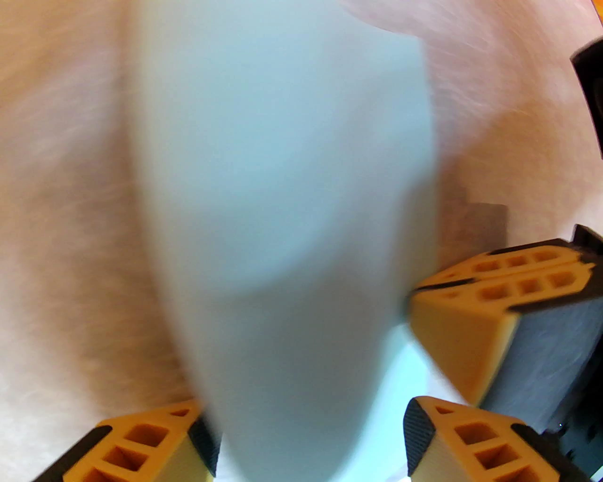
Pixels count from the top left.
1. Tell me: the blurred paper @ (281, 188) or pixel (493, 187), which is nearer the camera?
the blurred paper @ (281, 188)
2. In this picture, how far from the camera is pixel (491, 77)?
9.5 cm
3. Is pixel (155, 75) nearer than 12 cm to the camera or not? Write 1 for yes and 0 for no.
1
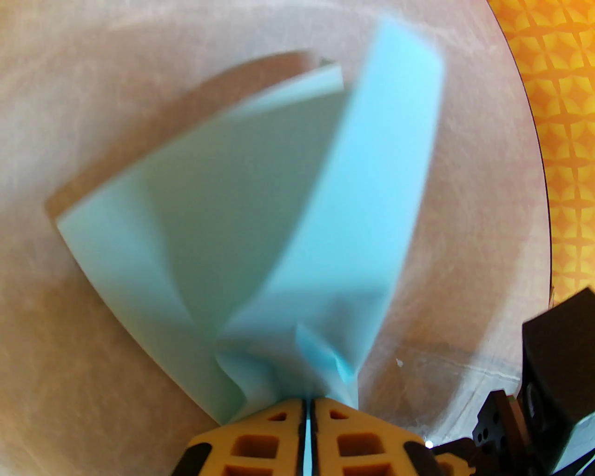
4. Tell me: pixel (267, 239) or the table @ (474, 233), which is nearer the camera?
pixel (267, 239)
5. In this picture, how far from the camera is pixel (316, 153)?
9.0 cm
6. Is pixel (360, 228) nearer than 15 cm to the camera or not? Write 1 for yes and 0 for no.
1
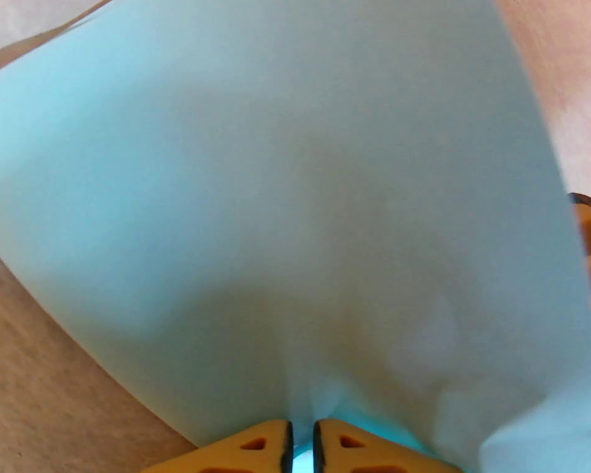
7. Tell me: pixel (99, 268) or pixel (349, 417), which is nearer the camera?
pixel (99, 268)
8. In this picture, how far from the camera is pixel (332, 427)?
8.2 cm
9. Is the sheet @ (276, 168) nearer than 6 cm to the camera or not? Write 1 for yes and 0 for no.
0
